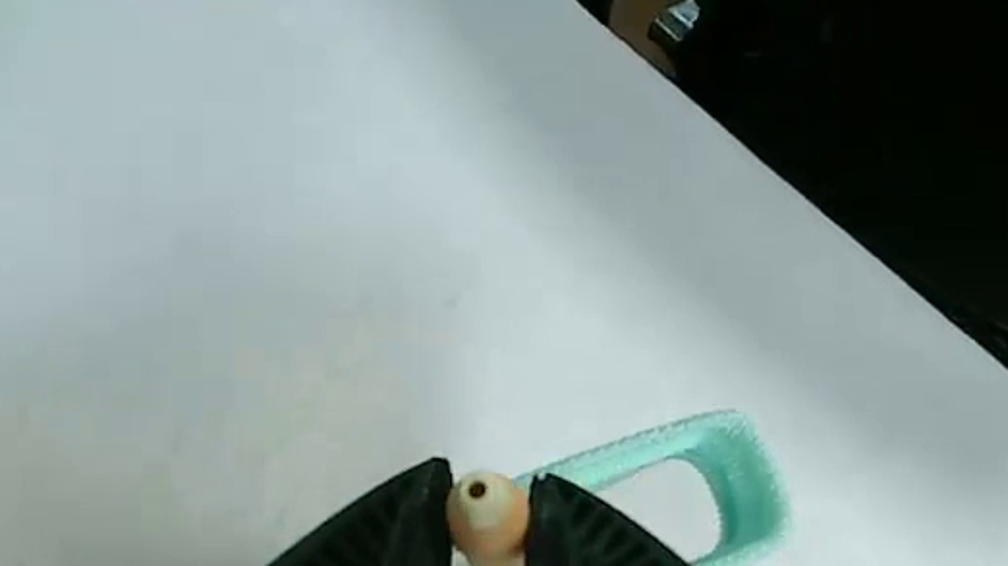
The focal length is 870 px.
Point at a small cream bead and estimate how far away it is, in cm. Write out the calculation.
Position in the image: (481, 528)
Edge pixels: (452, 537), (524, 537)
Apparent span = 524 - 452 = 72 px
True span ≈ 1.1 cm
Distance = focal length · true span / apparent span = 870 · 1.1 / 72 = 13.3 cm
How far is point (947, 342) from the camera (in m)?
0.440
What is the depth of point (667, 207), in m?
0.446
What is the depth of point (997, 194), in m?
0.464
